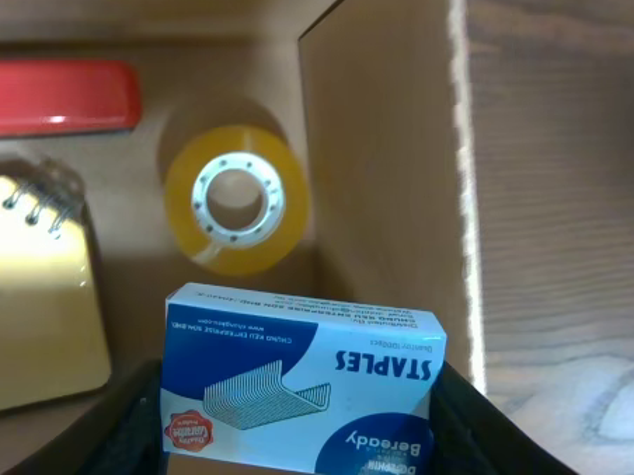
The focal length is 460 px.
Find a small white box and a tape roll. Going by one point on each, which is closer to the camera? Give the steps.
Small white box: at (300, 374), depth ≈ 8.3 cm
Tape roll: at (237, 251), depth ≈ 17.4 cm
Depths: 8.3 < 17.4
Answer: small white box
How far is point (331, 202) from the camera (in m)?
0.177
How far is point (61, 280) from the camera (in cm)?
15.9
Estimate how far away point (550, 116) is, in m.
0.235
